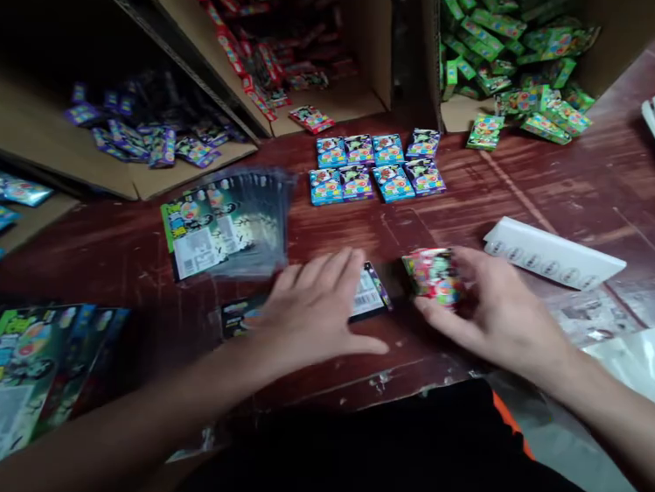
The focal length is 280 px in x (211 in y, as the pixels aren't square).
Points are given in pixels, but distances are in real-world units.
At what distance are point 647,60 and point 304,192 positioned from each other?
2.602 ft

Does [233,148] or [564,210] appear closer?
[564,210]

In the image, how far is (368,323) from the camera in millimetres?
342

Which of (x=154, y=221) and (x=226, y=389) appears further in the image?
(x=154, y=221)

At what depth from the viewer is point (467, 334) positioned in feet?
0.716

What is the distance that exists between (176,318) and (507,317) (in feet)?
1.294

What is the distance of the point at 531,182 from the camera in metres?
0.361

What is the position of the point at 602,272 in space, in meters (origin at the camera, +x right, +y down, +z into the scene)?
(0.308, 0.041, 0.261)

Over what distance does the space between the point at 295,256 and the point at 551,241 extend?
0.329 meters

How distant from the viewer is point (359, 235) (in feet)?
1.303

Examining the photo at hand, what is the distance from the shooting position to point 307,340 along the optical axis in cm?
26.1

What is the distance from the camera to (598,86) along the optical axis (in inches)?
12.71

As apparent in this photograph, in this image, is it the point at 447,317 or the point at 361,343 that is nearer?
the point at 447,317

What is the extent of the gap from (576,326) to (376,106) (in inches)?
22.08

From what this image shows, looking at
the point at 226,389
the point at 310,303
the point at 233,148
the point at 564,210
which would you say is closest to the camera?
the point at 226,389

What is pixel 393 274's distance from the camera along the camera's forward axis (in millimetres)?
357

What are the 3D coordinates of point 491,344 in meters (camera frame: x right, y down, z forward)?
(0.128, 0.103, 0.206)

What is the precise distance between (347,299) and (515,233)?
226 millimetres

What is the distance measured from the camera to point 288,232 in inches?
17.01

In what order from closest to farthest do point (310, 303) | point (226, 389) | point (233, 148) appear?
point (226, 389) < point (310, 303) < point (233, 148)

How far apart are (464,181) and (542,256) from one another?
7.33 inches

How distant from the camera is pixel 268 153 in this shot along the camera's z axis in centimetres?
50.9

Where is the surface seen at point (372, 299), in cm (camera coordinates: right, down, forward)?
(5.4, 8.3, 33.2)
